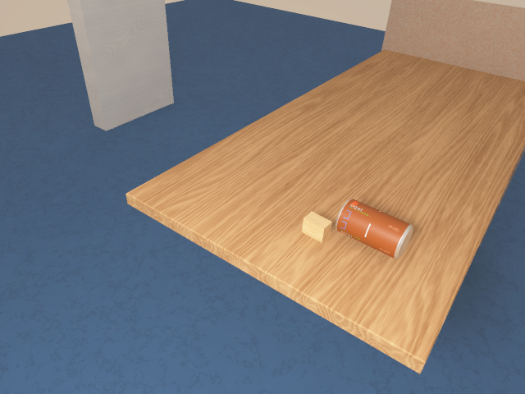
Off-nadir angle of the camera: 54°
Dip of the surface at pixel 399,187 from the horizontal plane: 0°
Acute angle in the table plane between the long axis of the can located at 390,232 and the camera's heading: 54°
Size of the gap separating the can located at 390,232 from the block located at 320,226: 0.7 cm
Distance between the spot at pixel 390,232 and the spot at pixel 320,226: 12.1 cm
